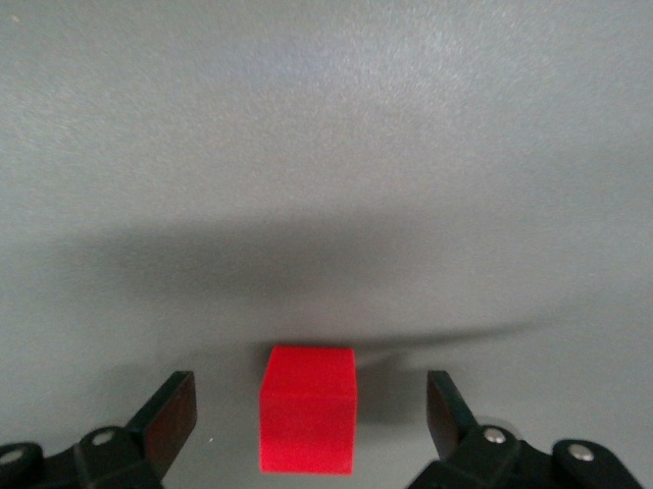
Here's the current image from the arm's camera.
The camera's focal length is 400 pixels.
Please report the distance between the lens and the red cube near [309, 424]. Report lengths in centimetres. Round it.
13 centimetres
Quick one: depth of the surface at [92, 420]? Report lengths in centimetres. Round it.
18 centimetres
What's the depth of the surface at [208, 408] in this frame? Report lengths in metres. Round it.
0.17 metres
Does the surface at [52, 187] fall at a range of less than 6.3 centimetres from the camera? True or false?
false
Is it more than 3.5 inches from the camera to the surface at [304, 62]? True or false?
true
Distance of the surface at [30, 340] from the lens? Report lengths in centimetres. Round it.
17 centimetres
